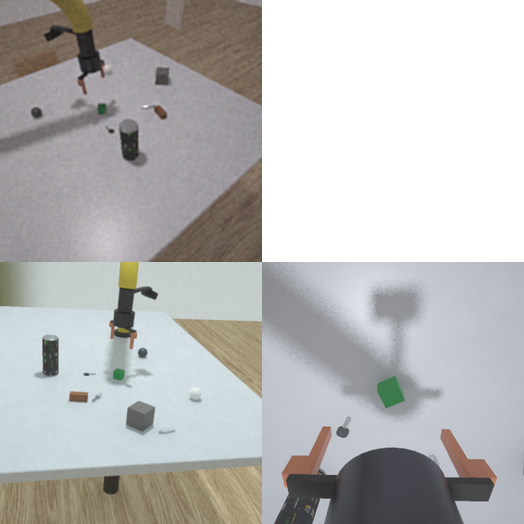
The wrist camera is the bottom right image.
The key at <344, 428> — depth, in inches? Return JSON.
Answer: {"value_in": 12.4}
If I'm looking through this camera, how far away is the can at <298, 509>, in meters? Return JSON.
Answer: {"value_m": 0.272}
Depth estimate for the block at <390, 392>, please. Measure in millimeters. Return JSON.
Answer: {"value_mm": 263}
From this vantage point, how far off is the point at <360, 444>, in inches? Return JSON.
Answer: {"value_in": 13.1}
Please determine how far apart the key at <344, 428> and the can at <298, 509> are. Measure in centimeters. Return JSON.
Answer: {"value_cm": 13.4}
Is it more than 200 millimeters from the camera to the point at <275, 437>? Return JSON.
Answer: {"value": true}
